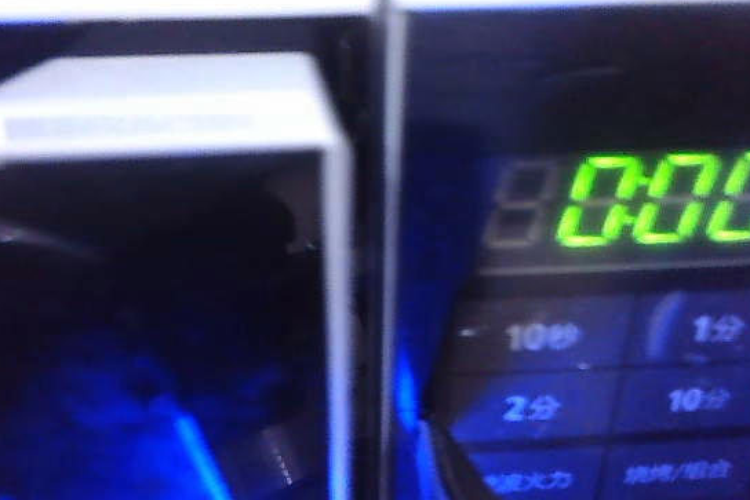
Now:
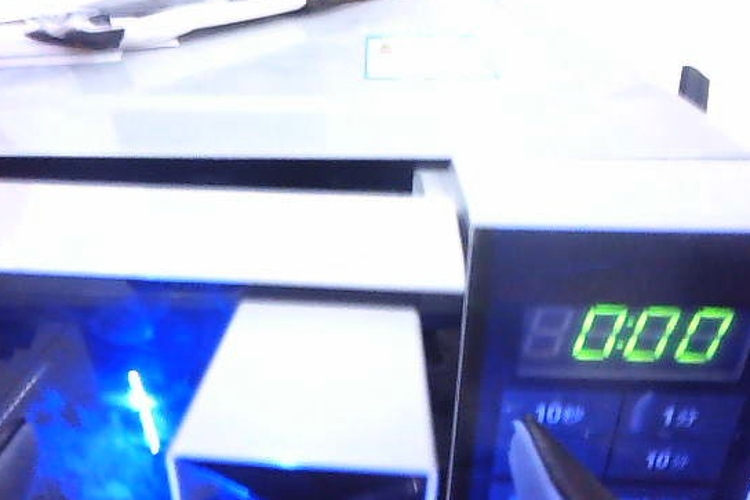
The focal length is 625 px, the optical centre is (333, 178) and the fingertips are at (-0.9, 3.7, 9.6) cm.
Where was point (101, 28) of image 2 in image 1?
out of view
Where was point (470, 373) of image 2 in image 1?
[405, 275]
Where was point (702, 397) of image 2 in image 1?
out of view
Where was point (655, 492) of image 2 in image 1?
[680, 453]
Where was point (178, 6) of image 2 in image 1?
out of view
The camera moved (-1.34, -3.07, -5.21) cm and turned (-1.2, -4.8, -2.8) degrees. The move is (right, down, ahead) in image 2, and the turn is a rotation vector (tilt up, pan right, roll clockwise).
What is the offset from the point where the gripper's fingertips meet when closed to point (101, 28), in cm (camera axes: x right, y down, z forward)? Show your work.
Same point in image 1: out of view, so can't triangulate
Depth by eye ≈ 23.8 cm
Right of the camera = (x - centre x) × depth / focal length = (101 - 333) × 23.8 / 625 = -8.8 cm
Down from the camera = (y - centre y) × depth / focal length = (28 - 178) × 23.8 / 625 = -5.7 cm
Offset = (right, down, depth) - fingertips = (-8.8, -5.7, 23.8) - (-0.9, 3.7, 9.6) = (-7.9, -9.4, 14.2) cm
Between the fingers? no
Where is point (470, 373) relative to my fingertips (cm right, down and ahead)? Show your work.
Same point in image 1: (405, 275)
Lens distortion: small
Without the rotation = (405, 275) rotated by (1.2, 4.8, 2.8) degrees = (454, 268)
Shift in y = 268 - 373 = -105 px
Pixels from centre = 268 - 178 = 90 px
Depth = (focal length × move down - pixels from centre × move ahead) / shift = (625 × (-3.07) - 90 × (-5.21)) / (-105) = (-1918.75 - (-468.9)) / (-105) = -1449.85 / (-105) = 13.8 cm
Right of the camera = (x - centre x) × depth / focal length = (470 - 333) × 13.8 / 625 = 3.0 cm
Down from the camera = (y - centre y) × depth / focal length = (373 - 178) × 13.8 / 625 = 4.3 cm
Offset = (right, down, depth) - fingertips = (3.0, 4.3, 13.8) - (-0.9, 3.7, 9.6) = (3.9, 0.6, 4.2) cm
Between the fingers? no
